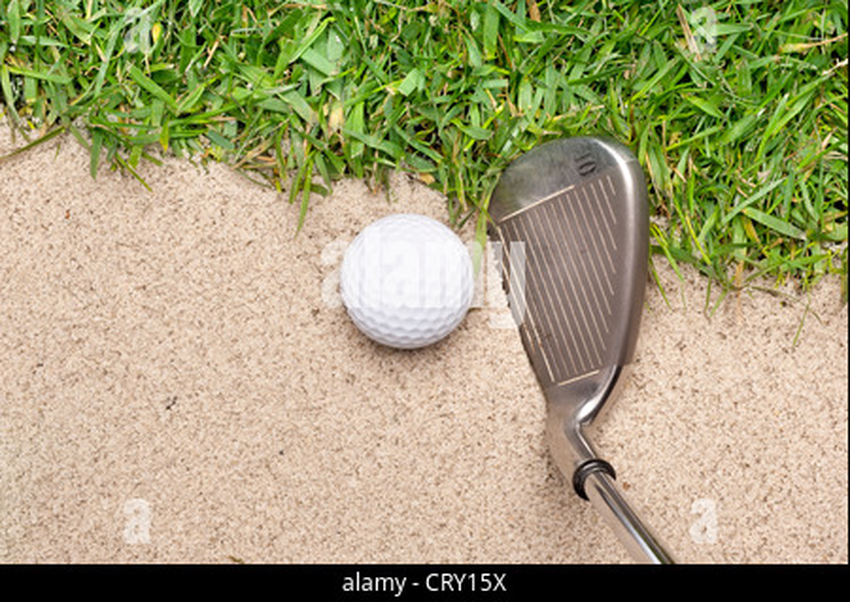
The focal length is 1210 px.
Input: How wide is the golf ball near column 407, row 282, for grasping purposes?
1: 8.8 cm
2: 18.1 cm
3: 37.3 cm
4: 4.3 cm
Output: 4
Input: Hey, how wide's the club shaft near column 624, row 519 in centimeters?
Output: 0.8 cm
Input: what is distance of the golf club to the camera
1: 40.0 cm
2: 27.5 cm
3: 58.4 cm
Output: 1
